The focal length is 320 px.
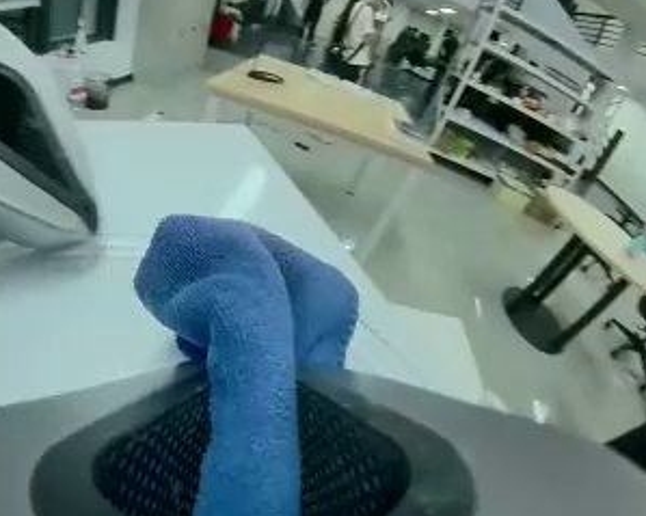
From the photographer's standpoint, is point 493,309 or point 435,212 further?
point 435,212

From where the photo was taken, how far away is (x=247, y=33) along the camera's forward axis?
4.015 meters

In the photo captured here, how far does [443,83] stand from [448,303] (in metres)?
2.715

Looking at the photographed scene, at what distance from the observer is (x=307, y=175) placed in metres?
2.369

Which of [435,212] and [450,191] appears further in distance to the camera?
[450,191]

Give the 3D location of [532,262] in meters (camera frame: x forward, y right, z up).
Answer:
(2.774, 1.888, -0.086)

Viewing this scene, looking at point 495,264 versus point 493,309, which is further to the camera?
point 495,264

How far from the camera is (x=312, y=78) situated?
1.631m

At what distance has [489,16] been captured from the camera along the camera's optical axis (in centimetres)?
257.1

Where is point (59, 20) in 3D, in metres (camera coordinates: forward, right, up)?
(1.766, -2.261, 2.033)

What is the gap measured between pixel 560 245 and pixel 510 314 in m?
2.002

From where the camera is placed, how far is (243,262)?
100 mm

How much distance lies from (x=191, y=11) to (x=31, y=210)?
338.6 cm

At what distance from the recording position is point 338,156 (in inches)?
108.59

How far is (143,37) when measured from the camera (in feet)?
7.486

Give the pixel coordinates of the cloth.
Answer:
[247, 309]

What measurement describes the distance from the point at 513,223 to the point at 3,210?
3.853 metres

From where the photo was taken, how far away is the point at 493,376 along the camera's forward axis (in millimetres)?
1648
